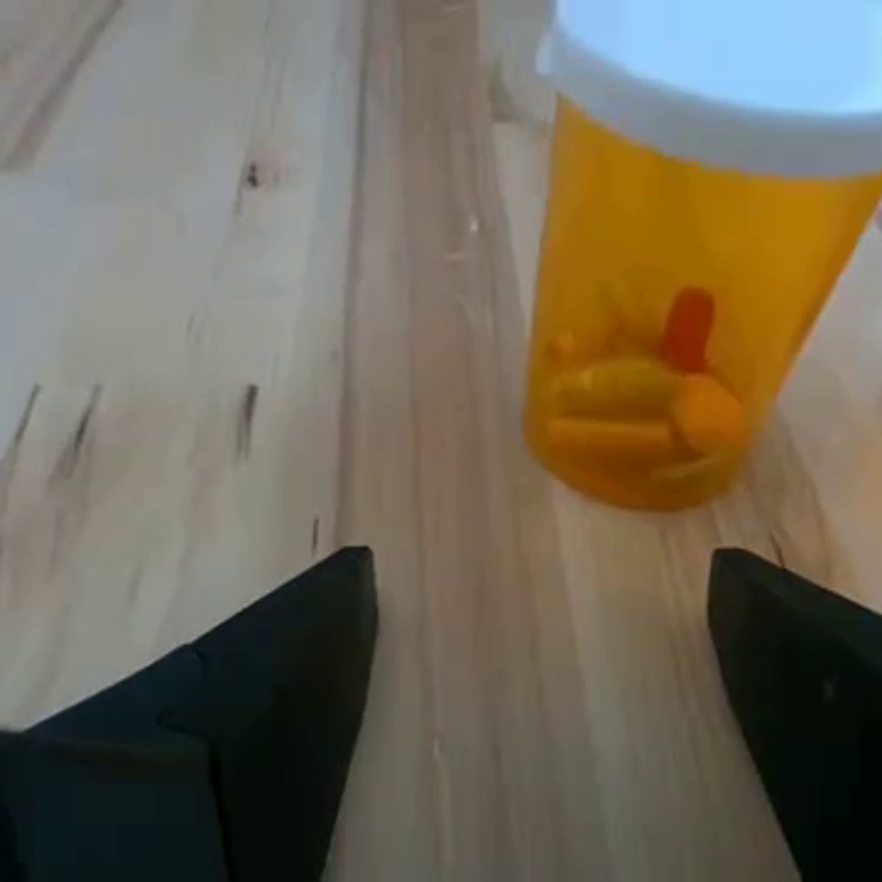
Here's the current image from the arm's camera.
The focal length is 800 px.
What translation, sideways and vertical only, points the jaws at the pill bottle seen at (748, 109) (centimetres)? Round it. 2cm right, then 6cm up
